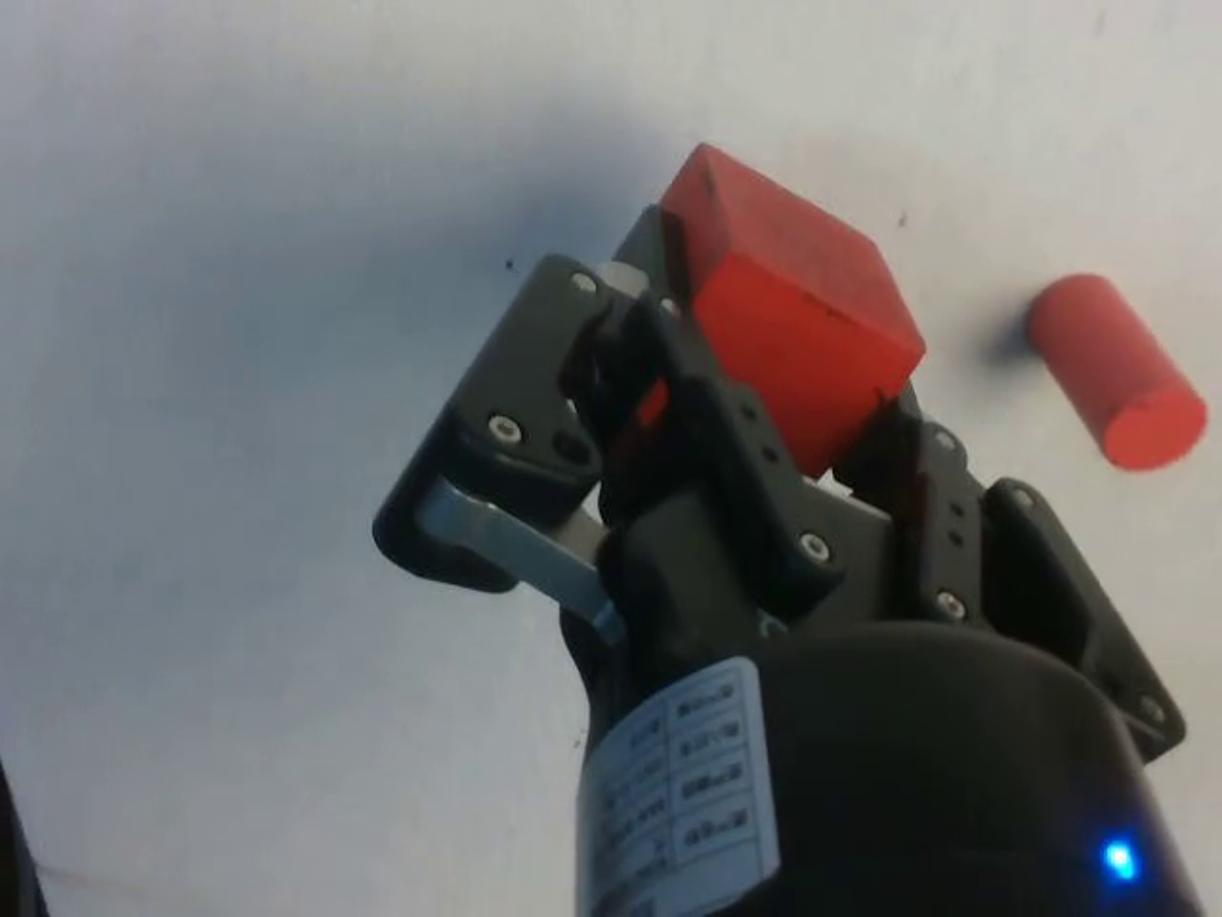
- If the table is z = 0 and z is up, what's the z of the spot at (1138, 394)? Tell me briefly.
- Its height is 56 millimetres.
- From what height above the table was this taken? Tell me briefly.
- It's 295 millimetres up.
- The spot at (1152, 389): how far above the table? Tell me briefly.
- Its height is 56 millimetres.
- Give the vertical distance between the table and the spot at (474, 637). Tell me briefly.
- It's 0 millimetres up.
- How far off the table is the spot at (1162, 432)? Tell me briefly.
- It's 60 millimetres up.
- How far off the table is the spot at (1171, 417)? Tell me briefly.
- Its height is 59 millimetres.
